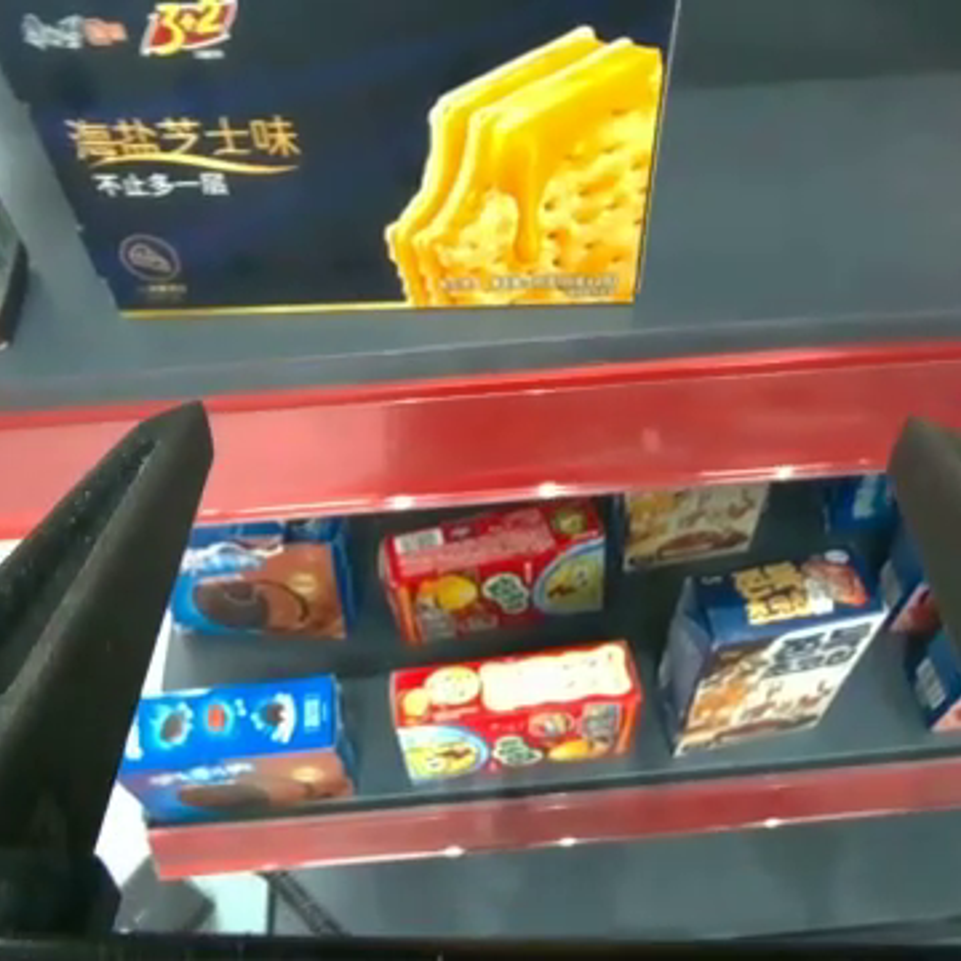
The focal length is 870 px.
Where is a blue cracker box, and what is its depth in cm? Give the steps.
Position in the image: (401, 148)
Edge pixels: (52, 156), (652, 156)
Span in the image = 652 - 52 = 600 px
True span ~ 15.8 cm
Distance from the camera = focal length * true span / span in the image = 870 * 15.8 / 600 = 22.9 cm
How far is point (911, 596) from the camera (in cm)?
60.6
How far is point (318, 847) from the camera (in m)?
0.592
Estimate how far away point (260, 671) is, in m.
0.643
